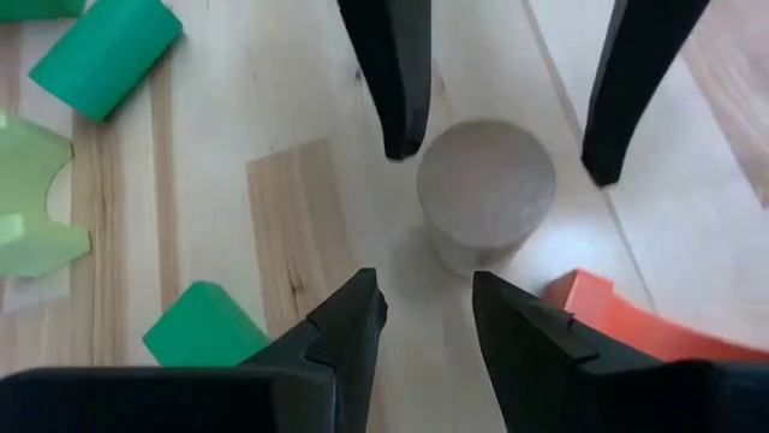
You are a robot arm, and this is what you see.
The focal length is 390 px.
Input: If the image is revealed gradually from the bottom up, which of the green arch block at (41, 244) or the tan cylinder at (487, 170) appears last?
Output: the tan cylinder
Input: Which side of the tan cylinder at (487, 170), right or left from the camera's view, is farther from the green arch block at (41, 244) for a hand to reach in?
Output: right
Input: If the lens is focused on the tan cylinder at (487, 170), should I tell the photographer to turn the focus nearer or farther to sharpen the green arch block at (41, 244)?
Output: farther
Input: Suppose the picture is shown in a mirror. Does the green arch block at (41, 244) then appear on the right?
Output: yes
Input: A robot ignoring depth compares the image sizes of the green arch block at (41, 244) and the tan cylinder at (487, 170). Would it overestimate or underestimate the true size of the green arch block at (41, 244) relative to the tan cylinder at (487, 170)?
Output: underestimate
